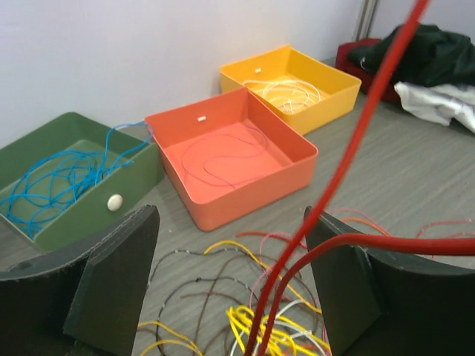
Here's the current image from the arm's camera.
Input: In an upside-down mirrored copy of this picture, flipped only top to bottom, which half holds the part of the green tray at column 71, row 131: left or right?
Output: Left.
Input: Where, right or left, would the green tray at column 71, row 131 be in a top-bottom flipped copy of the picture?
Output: Left.
